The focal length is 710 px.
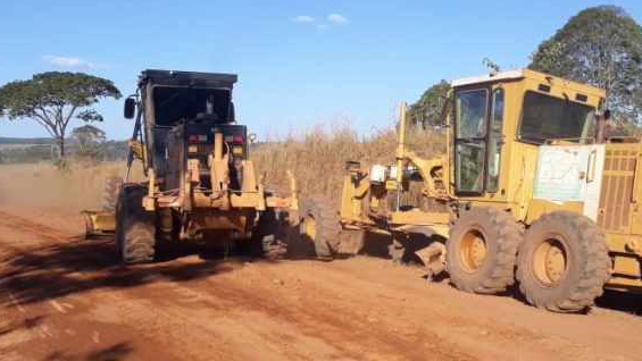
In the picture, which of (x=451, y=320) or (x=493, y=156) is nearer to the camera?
(x=451, y=320)

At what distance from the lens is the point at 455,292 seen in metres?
9.13

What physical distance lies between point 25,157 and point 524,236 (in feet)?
204

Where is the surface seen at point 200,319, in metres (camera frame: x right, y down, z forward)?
(-1.23, 1.42, 7.22)

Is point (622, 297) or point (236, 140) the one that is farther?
point (236, 140)

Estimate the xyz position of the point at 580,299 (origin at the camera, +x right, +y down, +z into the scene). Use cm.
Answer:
(282, 129, 765)

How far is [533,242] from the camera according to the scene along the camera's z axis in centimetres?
843

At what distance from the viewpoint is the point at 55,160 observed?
37267 millimetres

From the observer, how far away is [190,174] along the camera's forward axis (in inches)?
409

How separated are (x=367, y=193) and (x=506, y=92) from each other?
11.3 feet

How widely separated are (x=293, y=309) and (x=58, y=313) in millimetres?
2472

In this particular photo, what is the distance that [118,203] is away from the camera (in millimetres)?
11340

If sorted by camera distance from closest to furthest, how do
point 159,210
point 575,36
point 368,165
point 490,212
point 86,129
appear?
1. point 490,212
2. point 159,210
3. point 368,165
4. point 575,36
5. point 86,129

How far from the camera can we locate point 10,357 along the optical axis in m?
5.91

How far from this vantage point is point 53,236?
15048 mm

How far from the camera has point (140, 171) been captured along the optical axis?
13794mm

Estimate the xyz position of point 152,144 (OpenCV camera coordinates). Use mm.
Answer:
(-2782, -589, 11854)

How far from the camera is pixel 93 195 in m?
28.3

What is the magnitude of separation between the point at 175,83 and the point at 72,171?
2196 centimetres

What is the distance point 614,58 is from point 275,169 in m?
10.1

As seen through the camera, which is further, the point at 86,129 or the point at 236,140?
the point at 86,129

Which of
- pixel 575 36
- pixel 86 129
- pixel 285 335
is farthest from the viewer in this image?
pixel 86 129

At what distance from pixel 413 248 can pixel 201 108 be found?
14.1ft
